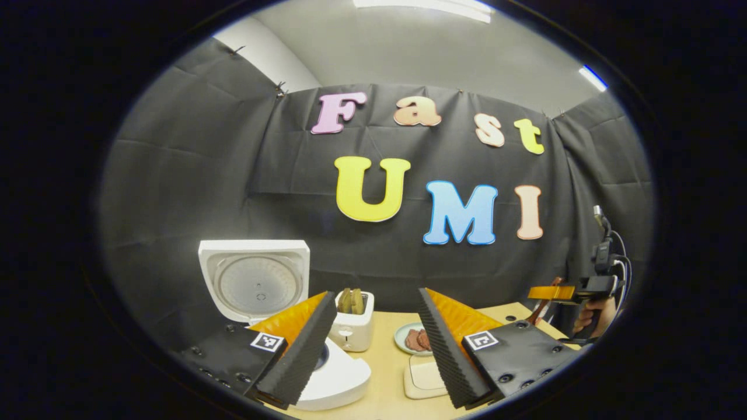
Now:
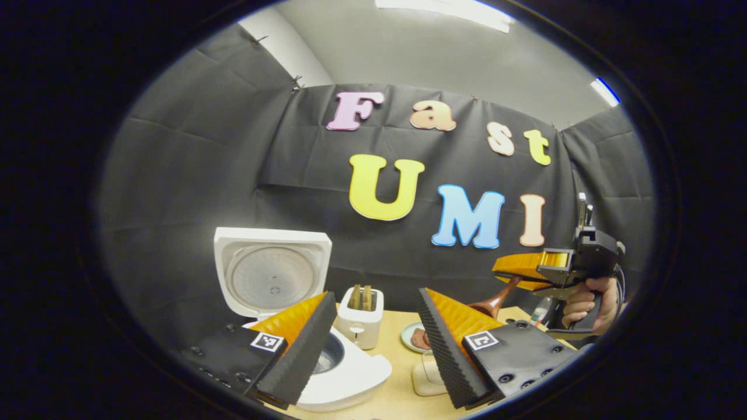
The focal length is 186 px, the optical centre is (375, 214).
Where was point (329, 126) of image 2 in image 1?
[313, 130]
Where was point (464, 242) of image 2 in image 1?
[458, 240]
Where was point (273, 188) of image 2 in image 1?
[263, 196]
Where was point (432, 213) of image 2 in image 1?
[422, 212]
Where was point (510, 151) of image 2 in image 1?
[500, 142]
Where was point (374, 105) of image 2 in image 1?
[357, 105]
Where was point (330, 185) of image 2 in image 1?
[317, 189]
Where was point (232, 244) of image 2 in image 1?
[214, 255]
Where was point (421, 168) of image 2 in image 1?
[407, 166]
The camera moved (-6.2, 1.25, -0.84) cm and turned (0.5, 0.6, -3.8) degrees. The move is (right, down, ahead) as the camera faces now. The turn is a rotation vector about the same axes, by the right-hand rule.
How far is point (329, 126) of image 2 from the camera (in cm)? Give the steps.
Match in image 1: (313, 130)
Lens distortion: too large to triangulate
Estimated depth: about 93.1 cm
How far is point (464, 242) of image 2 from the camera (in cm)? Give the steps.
Match in image 1: (458, 240)
Lens distortion: too large to triangulate
Estimated depth: about 80.7 cm
